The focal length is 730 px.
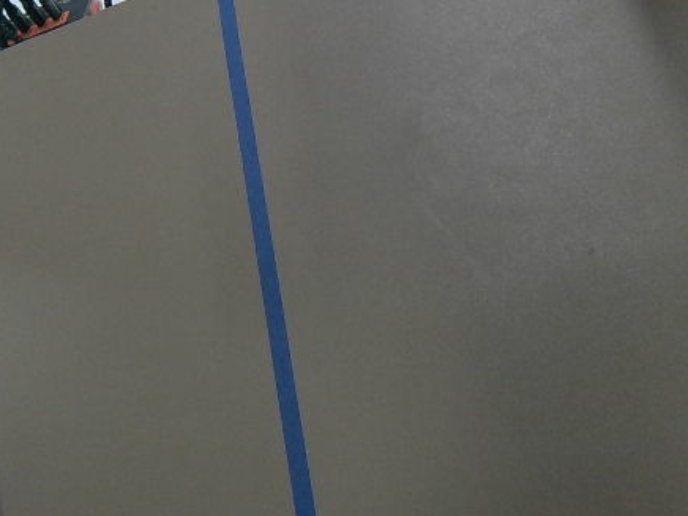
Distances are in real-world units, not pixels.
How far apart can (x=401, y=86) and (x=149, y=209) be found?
6.25 inches

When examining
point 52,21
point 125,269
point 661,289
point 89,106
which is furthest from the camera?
point 52,21

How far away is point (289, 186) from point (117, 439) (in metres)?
0.161

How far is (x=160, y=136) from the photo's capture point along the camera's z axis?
0.425m

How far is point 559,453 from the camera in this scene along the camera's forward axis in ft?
1.055

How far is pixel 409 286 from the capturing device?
359 mm

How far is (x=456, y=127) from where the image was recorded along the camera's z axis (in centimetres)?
37.3

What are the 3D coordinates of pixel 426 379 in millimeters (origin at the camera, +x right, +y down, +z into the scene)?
(39, 57, 346)

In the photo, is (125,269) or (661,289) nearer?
(661,289)

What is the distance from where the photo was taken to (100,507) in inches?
14.91

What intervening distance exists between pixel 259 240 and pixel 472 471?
0.518ft

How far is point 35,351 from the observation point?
0.414 m

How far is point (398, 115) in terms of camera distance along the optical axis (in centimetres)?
38.4

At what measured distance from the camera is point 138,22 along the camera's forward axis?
451 mm

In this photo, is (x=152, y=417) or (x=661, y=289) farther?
(x=152, y=417)

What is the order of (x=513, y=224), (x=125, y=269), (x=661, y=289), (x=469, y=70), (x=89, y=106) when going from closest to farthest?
(x=661, y=289)
(x=513, y=224)
(x=469, y=70)
(x=125, y=269)
(x=89, y=106)

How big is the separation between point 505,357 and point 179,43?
26.8 cm

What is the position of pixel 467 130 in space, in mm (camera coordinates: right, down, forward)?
(63, -65, 371)

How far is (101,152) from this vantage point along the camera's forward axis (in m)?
0.435

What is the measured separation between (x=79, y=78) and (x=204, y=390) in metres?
0.220

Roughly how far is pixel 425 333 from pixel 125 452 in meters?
0.168

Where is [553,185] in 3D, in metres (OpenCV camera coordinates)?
(0.101, -0.035, 0.351)

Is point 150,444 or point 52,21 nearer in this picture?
point 150,444
